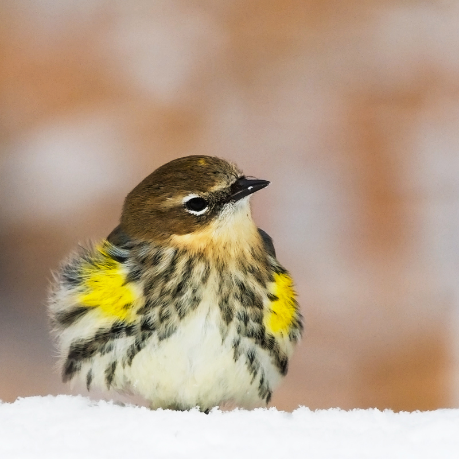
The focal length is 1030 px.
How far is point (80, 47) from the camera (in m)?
0.33
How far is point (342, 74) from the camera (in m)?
0.34
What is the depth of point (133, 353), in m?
0.25
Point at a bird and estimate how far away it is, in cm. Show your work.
Location: (179, 296)
Edges: (122, 393), (248, 178)
Apparent span = sqrt((248 - 122)**2 + (393 - 178)**2) = 249 px
Actual span ~ 6.3 cm
Distance = focal length * actual span / apparent span = 1030 * 6.3 / 249 = 26.1 cm
